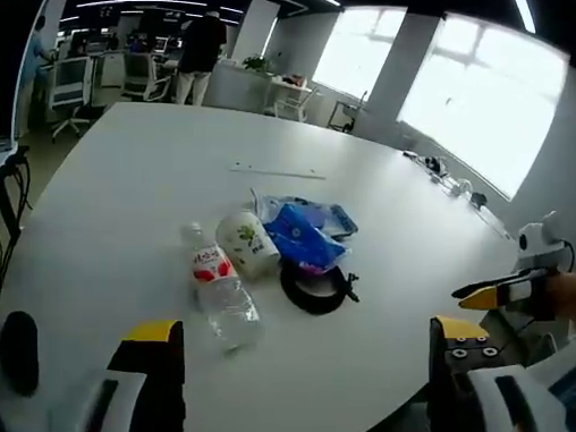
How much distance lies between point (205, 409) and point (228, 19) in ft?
22.260

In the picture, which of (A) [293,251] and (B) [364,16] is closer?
(A) [293,251]

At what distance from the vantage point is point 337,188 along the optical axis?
2.212 feet

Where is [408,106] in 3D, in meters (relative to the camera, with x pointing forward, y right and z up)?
(2.468, 1.474, 1.379)

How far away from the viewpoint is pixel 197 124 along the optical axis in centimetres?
76.6

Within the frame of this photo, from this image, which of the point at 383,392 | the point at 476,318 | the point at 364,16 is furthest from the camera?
the point at 364,16

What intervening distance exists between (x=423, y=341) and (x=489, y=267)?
57.2 centimetres

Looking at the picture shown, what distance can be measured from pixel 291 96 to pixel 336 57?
1.299 m

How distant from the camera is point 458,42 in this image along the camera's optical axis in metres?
1.706

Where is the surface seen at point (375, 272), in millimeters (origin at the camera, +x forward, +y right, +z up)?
(426, 167, -109)

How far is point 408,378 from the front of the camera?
0.828 feet

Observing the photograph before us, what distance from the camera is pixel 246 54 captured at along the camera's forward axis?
15.347 feet

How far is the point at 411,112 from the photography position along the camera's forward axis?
2457 millimetres

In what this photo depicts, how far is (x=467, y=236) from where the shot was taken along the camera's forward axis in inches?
29.60

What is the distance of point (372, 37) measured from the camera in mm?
2833

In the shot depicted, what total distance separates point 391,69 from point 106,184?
336.2 centimetres

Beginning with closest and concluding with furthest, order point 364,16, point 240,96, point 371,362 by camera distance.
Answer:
1. point 371,362
2. point 240,96
3. point 364,16

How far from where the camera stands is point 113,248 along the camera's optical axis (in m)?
0.284

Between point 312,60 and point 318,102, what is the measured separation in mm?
1399

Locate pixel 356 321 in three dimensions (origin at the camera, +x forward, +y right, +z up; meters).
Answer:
(0.322, 0.100, -0.158)

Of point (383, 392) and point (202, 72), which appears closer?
point (383, 392)

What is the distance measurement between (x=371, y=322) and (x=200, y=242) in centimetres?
28.1

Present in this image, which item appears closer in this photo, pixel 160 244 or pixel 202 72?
pixel 160 244
